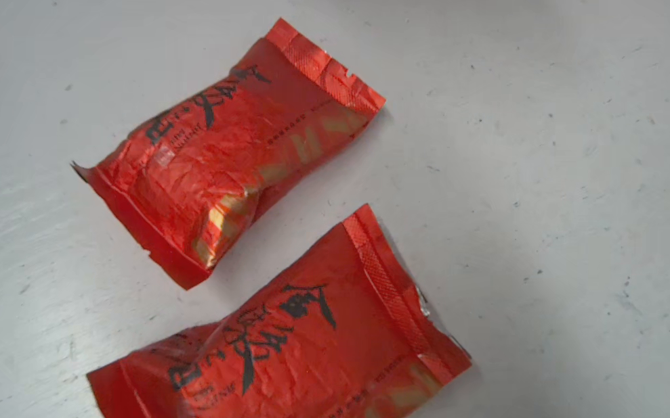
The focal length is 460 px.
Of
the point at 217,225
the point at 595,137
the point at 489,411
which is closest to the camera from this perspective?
the point at 217,225

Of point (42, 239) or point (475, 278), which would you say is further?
point (475, 278)

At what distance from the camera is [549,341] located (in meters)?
0.17

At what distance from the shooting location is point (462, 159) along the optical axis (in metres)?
0.18

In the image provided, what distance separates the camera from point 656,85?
0.22m

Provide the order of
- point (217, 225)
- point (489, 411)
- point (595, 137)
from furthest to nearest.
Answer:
point (595, 137) > point (489, 411) > point (217, 225)

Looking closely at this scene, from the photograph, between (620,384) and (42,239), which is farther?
(620,384)

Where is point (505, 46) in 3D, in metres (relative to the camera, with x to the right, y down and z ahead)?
(0.070, -0.065, 0.209)

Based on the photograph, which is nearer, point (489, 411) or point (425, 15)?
point (489, 411)

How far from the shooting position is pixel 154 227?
134 mm

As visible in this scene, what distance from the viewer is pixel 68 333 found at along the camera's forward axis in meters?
0.13

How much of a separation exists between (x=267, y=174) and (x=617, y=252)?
0.430ft

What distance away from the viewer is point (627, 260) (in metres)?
0.18

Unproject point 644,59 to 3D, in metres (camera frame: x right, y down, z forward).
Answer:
(0.130, -0.061, 0.221)

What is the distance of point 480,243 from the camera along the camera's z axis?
0.17 m

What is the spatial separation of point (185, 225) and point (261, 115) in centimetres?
4.3

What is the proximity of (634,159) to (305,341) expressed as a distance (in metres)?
0.15

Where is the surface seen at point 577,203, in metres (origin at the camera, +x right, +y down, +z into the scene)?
(0.088, -0.002, 0.189)

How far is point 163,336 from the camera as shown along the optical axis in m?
0.14

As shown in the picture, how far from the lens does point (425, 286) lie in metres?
0.17

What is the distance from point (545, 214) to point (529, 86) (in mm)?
53

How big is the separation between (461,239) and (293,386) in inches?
3.30

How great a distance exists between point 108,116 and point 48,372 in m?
0.09
